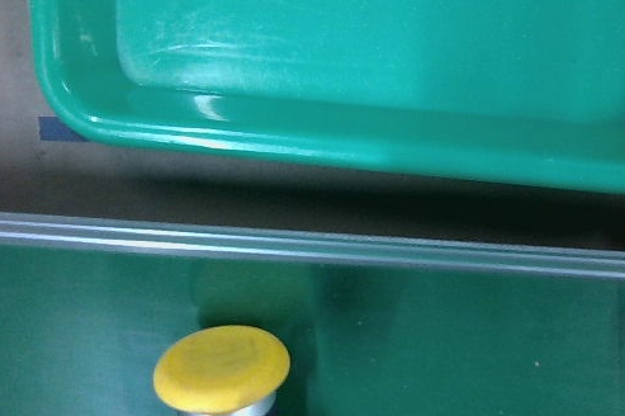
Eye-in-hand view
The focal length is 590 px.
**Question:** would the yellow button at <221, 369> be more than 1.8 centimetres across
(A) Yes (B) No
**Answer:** (A) Yes

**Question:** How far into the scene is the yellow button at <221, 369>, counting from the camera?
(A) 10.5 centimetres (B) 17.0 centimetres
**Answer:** (B) 17.0 centimetres

